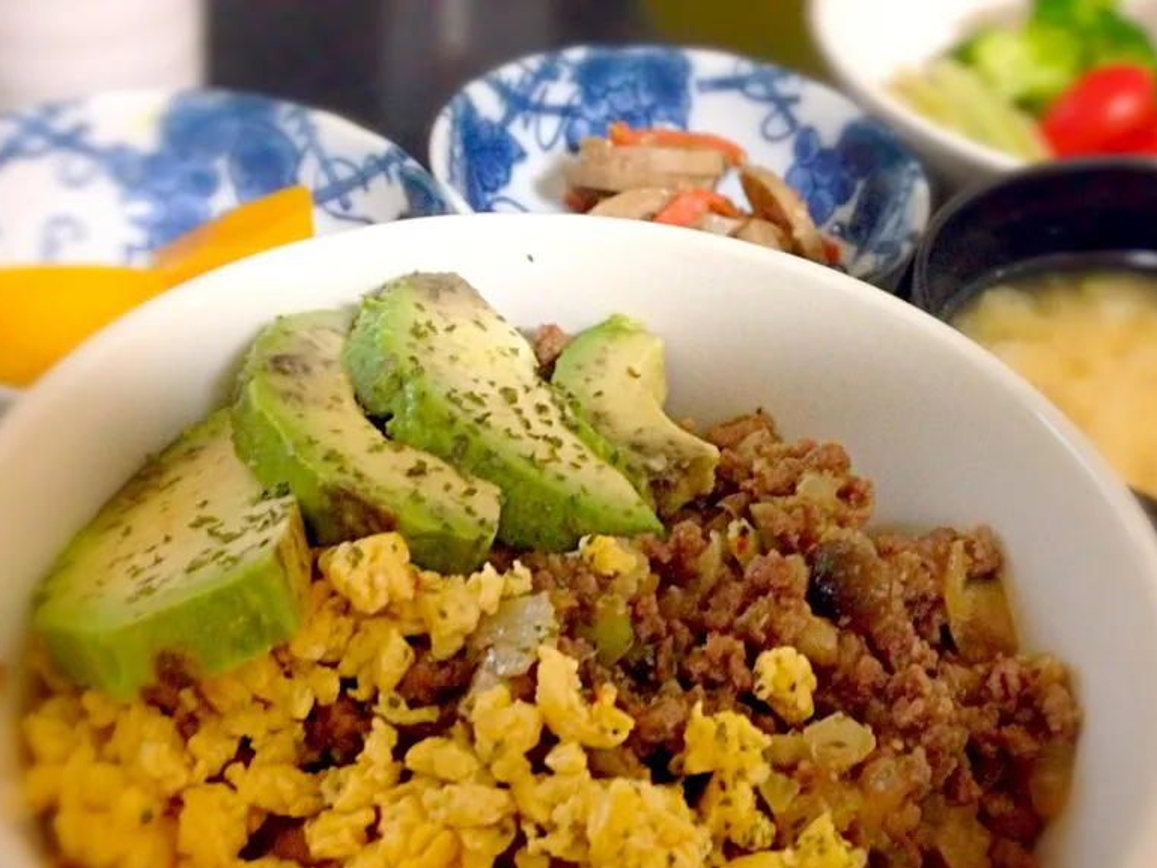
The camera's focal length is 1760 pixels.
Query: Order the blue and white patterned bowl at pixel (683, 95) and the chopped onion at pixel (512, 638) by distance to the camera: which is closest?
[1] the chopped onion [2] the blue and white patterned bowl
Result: 1
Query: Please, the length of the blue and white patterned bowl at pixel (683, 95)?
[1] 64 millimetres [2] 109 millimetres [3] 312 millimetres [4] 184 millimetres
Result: 2
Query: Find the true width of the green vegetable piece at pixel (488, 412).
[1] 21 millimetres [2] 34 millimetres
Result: 1
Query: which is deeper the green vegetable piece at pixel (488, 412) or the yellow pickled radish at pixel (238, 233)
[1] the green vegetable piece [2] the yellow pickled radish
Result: 2
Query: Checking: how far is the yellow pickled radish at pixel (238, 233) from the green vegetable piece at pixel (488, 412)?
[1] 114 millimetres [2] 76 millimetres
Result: 2
